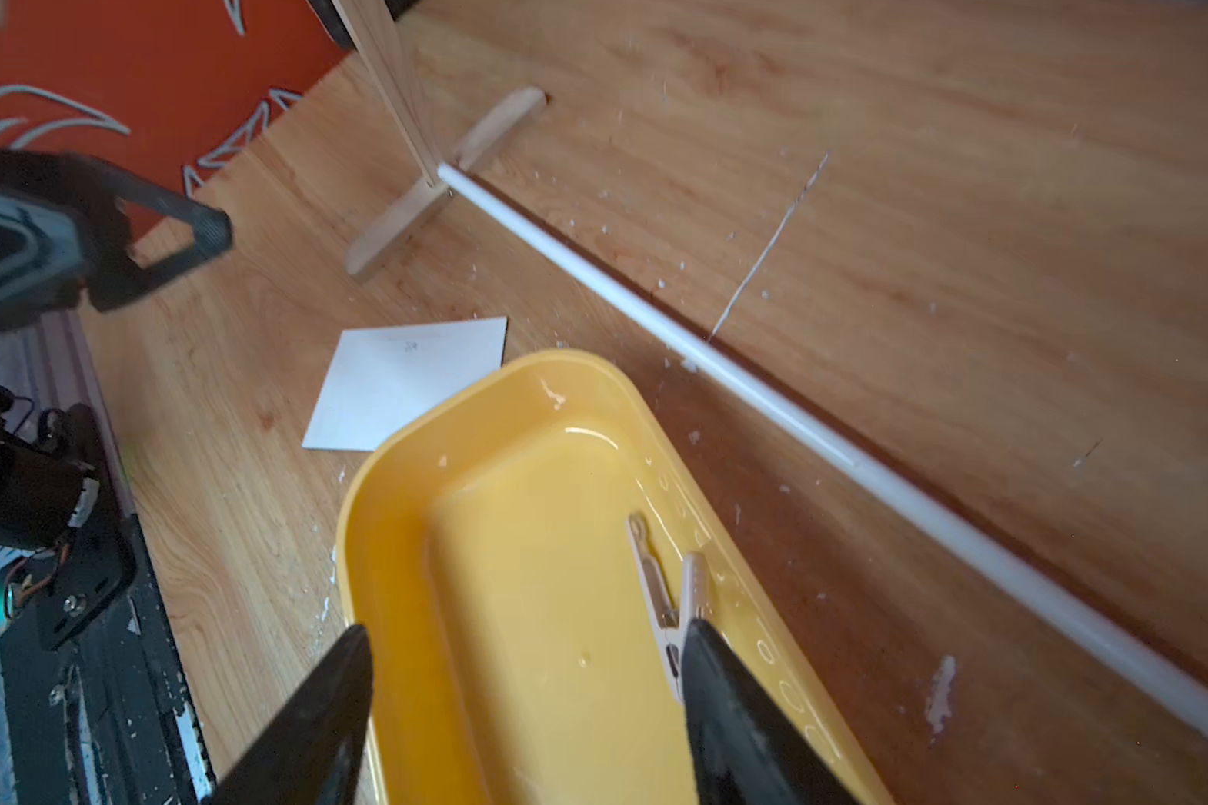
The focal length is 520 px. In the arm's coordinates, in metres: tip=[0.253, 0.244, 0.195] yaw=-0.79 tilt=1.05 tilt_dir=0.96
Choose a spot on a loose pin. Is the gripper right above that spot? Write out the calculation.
Loose pin: at (693, 590)
Spot straight below the gripper: (646, 680)
Offset right in the picture ≈ 0.027 m
Offset up in the picture ≈ 0.033 m
Picture right, in the arm's axes = (cos(yaw), sin(yaw)) = (cos(-0.79), sin(-0.79)) = (0.704, -0.710)
Picture up, in the arm's axes = (-sin(yaw), cos(yaw)) = (0.710, 0.704)
Move = offset right * picture right + offset up * picture up = 0.027 * (0.704, -0.710) + 0.033 * (0.710, 0.704) = (0.042, 0.004) m
New position = tip + move = (0.253, 0.244) + (0.042, 0.004) = (0.295, 0.248) m
Distance to move = sqrt(0.042^2 + 0.004^2) = 0.042 m
Lined up (within 0.02 m)? 0.042 >= 0.02, so no
